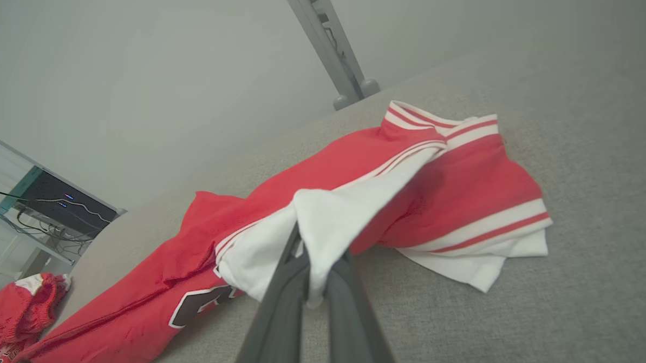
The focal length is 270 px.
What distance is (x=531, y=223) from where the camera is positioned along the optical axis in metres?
0.144

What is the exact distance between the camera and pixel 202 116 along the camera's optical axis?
26.95 inches

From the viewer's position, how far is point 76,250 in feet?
5.148

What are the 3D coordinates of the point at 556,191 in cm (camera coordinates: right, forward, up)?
(14.2, 16.3, -0.6)

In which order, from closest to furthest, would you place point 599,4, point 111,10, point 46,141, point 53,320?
point 599,4 → point 53,320 → point 111,10 → point 46,141

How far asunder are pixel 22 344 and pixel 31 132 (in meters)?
0.648

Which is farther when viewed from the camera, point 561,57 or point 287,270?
point 561,57

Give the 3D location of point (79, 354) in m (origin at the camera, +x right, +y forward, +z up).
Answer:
(-0.200, 0.194, -0.141)

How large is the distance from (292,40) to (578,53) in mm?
469

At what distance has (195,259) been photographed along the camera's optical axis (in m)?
0.208

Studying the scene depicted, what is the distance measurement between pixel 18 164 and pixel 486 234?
2.749m

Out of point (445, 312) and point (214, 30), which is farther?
point (214, 30)

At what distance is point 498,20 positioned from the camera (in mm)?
525

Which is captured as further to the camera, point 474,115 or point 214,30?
point 214,30

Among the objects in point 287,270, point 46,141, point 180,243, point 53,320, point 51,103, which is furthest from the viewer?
point 46,141

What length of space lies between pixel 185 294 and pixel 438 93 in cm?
29.9

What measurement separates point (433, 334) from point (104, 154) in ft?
3.206

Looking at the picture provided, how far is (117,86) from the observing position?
0.626 meters

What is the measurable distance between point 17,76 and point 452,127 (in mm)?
953

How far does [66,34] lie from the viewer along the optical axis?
541 mm

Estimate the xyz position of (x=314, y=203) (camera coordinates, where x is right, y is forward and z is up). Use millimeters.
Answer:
(-3, 99, -8)

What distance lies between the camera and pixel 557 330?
0.119 metres

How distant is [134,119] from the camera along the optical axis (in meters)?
0.690
